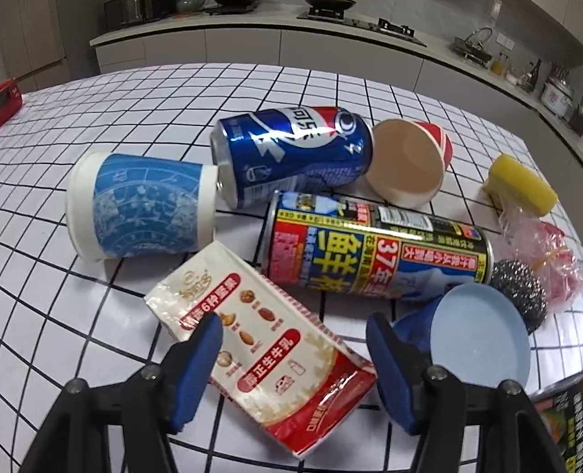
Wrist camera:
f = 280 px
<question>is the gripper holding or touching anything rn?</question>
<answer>The open fingers are on either side of the red and white carton, but they don't look closed on it.</answer>
<question>depth of the red-and-white paper milk carton at pixel (263, 341)
Answer in cm. Roughly is fine. Just the number.</question>
<answer>11</answer>
<question>Work out whether the point at (421, 424) or the point at (242, 188) is the more distant one.</question>
<answer>point at (242, 188)</answer>
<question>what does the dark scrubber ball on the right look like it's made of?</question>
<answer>Metal wire, like steel wool</answer>
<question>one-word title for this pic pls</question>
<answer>Clutter</answer>
<question>depth of the point at (83, 145)
Answer in cm. Roughly is fine. Just the number.</question>
<answer>25</answer>
<question>Less than 9 centimeters between the lens and the worktop at pixel (73, 300)? True or false?</question>
<answer>false</answer>
